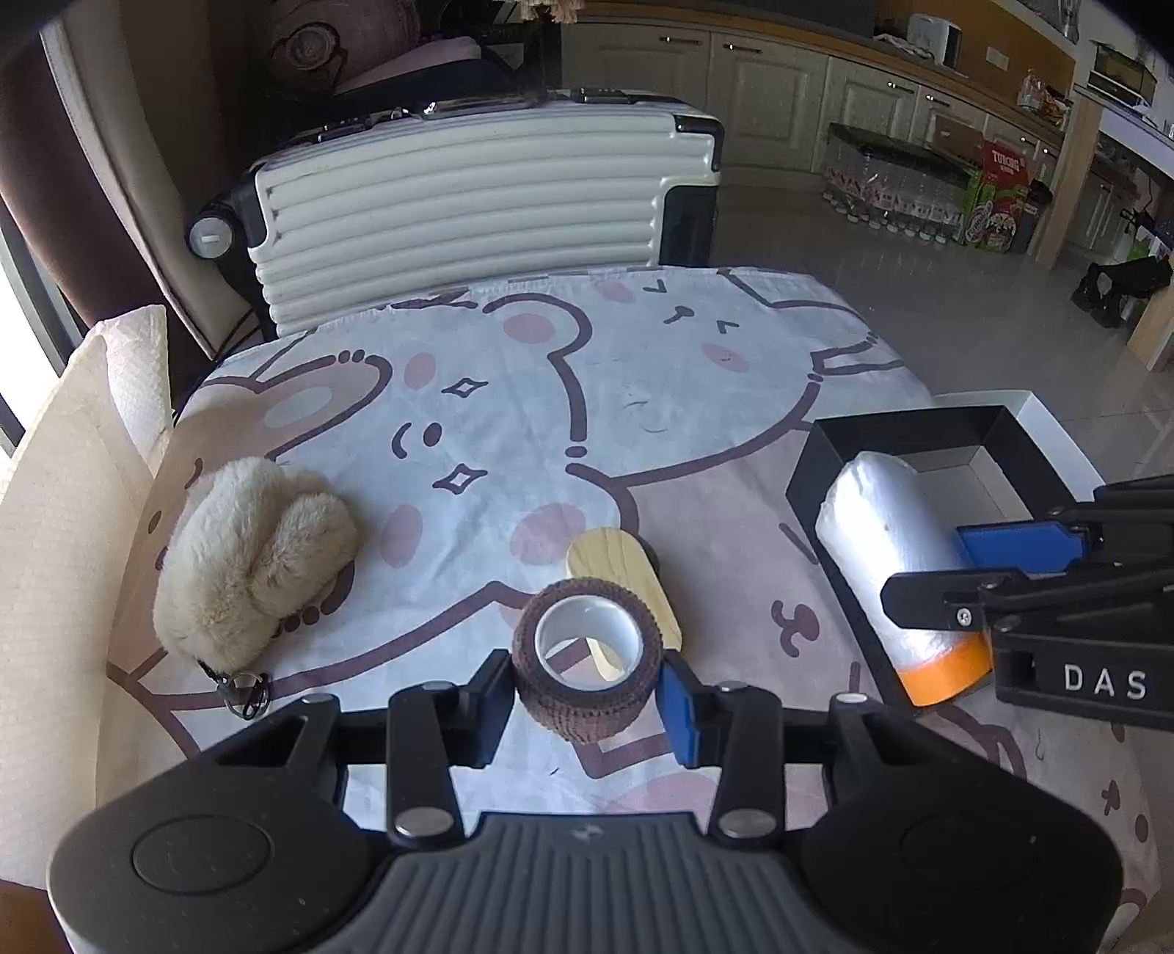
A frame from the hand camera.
Looking at the white suitcase at (458,194) and the brown tape roll, which would measure shorter in length if you took a ruler to it?
brown tape roll
Against the cream plush toy, is the white suitcase at (458,194) down or up in the picture?
up
If the robot picked up the cream plush toy, would it need to carry it left or right to reach the white suitcase at (458,194)?
right
The cream plush toy is fixed in place; which horizontal direction should the bear-print cloth at (483,425) be shifted to reach it?
left
Where the brown tape roll is the reference, is the cream plush toy right or left of it in the photo?
left
Compared to the bear-print cloth at (483,425), is the brown tape roll down or up on screen?
down
Does moving the cream plush toy to where the brown tape roll is mean moving it farther from the camera or closer to the camera?
closer
Is the bear-print cloth at (483,425) farther from or closer to the camera than the brown tape roll? State which.
farther
